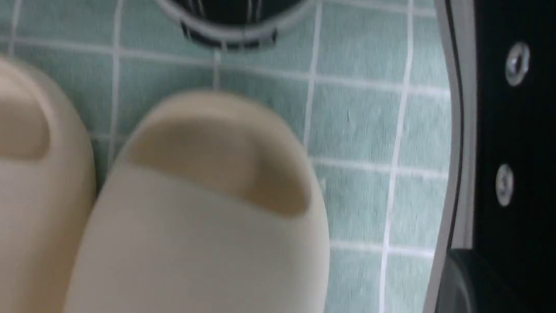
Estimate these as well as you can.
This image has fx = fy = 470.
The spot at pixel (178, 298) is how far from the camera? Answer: About 17.5 cm from the camera.
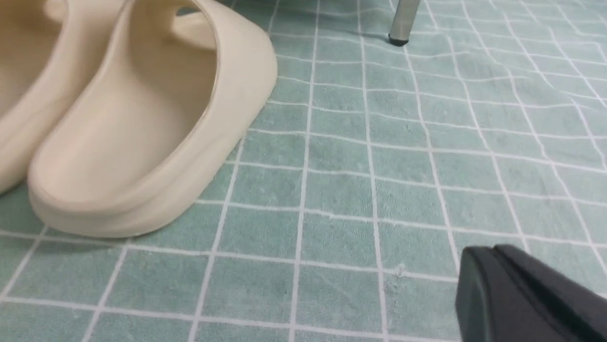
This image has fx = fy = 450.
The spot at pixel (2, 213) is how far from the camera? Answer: About 26.7 cm from the camera.
